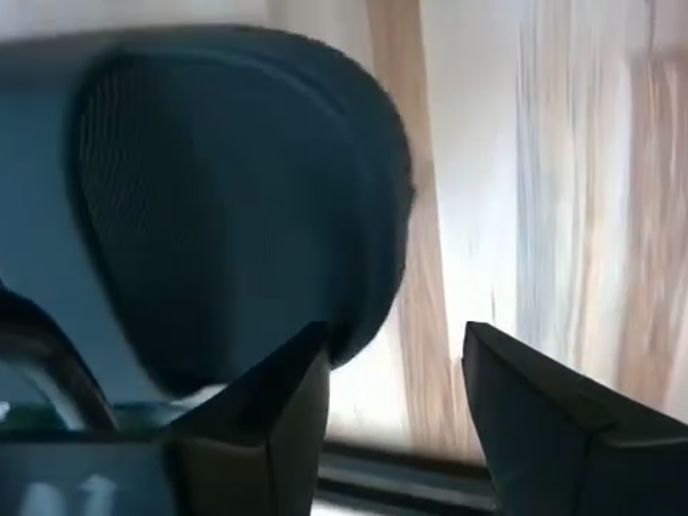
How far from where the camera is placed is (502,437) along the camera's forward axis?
3.28 inches

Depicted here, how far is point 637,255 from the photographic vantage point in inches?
9.63

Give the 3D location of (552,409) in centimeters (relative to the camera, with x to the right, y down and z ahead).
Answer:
(3.0, 2.2, 6.5)

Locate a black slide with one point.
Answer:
[182, 201]

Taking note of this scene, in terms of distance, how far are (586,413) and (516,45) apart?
203 millimetres

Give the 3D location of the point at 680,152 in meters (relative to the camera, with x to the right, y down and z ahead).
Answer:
(0.160, -0.050, 0.215)

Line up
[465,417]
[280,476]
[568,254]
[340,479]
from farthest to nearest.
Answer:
[340,479] > [465,417] > [568,254] > [280,476]

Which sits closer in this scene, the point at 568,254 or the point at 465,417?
the point at 568,254

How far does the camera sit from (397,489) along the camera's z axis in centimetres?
39.3

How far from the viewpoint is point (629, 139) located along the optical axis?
0.22 meters

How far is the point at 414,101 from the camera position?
245 mm

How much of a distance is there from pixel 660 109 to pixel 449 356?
192 mm

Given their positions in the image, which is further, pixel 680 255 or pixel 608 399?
pixel 680 255

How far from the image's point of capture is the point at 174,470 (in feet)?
0.11

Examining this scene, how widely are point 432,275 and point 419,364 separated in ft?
0.26

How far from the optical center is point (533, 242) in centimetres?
26.1

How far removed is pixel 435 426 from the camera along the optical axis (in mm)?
361

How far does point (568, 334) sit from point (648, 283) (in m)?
0.06
